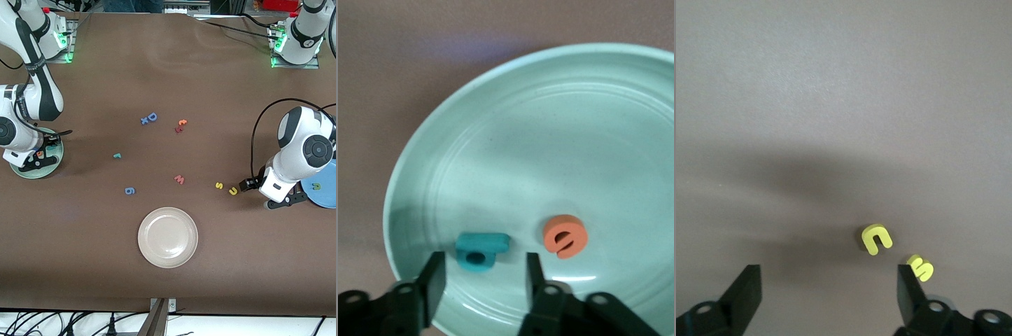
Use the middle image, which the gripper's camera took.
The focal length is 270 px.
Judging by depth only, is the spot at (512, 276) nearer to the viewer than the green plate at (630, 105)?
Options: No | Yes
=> No
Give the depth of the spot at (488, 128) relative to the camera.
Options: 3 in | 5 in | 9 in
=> 5 in
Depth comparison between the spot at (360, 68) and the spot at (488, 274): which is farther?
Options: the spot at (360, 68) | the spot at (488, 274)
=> the spot at (488, 274)
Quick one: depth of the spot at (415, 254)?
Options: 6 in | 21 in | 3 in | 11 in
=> 6 in
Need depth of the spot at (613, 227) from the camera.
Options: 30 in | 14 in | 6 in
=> 6 in
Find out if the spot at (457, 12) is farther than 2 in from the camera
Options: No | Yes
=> Yes
